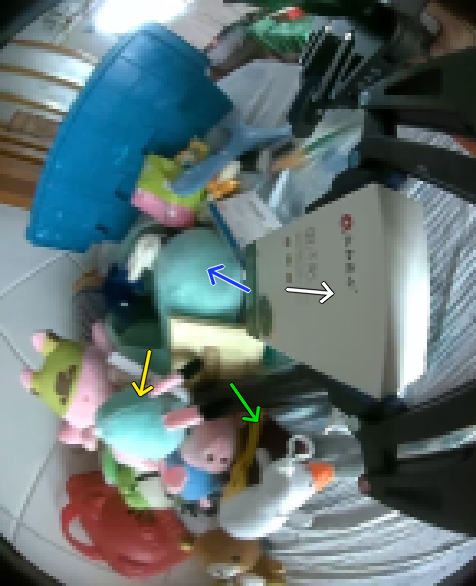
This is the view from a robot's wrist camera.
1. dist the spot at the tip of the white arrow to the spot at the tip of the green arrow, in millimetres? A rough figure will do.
202
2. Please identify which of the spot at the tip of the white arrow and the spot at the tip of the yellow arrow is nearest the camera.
spot at the tip of the white arrow
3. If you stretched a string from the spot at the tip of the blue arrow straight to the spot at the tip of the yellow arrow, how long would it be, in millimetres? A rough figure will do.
153
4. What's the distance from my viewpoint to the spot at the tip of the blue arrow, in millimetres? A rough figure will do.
256
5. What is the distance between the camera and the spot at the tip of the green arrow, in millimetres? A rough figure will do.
229
